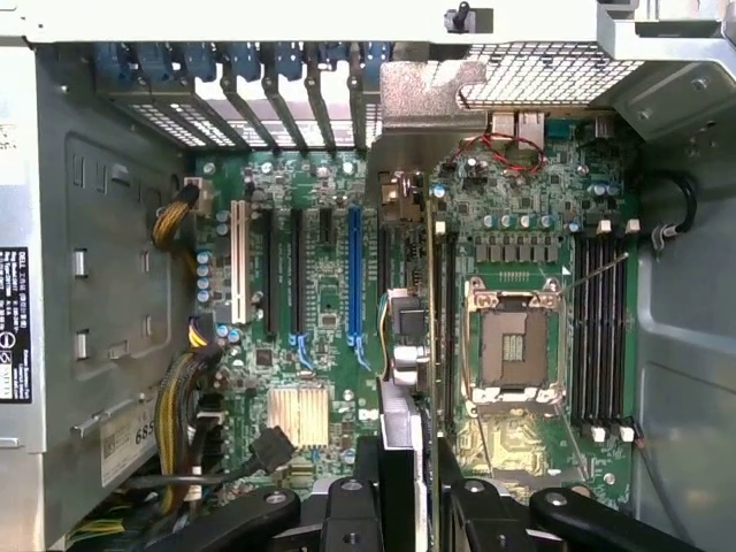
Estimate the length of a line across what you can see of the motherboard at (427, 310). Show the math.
Actual size ≈ 31.9 cm
Edges: (197, 307), (633, 314)
Apparent size = sqrt((633 - 197)^2 + (314 - 307)^2) = 436 px
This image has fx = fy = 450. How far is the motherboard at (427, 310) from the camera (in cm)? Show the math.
Depth = focal length * actual size / apparent size = 450 * 31.9 / 436 = 32.9 cm
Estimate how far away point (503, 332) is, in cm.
32.8
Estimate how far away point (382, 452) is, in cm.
11.6
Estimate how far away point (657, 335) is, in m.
0.309
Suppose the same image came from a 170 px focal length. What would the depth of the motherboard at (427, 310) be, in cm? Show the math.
Depth = focal length * actual size / apparent size = 170 * 31.9 / 436 = 12.4 cm
